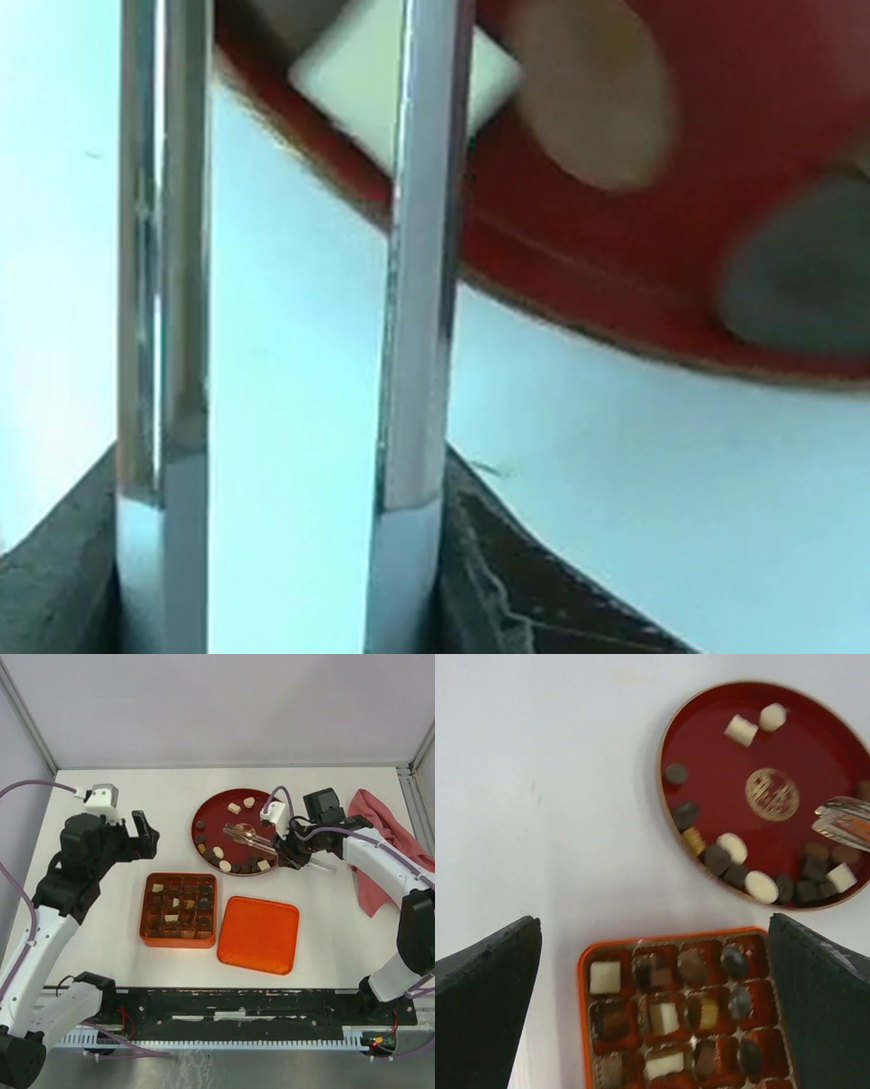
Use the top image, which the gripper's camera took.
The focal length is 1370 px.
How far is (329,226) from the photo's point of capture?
25.1 cm

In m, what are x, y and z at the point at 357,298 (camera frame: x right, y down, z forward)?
(-0.015, -0.005, 0.253)

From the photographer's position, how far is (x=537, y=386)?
0.853ft

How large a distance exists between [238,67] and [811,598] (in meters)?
0.150

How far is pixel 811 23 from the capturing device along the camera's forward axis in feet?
0.827

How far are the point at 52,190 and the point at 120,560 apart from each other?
0.155 meters

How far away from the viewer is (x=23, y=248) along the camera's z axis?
0.245 metres

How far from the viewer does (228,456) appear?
25.5cm

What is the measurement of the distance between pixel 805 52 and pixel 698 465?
3.10 inches

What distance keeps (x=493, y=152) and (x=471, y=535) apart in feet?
0.445

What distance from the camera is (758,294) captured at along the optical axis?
24.2cm

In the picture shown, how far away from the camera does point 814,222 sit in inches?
9.48

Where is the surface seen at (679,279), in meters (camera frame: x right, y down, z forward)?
(0.042, -0.008, 0.246)

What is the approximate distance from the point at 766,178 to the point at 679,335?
0.120 ft

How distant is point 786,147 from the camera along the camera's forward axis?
0.254 m

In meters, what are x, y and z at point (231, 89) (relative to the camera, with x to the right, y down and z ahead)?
(-0.034, -0.039, 0.221)

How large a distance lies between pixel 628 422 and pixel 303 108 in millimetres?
87

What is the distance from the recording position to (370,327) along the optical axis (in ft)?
0.835

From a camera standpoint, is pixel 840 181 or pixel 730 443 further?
pixel 730 443
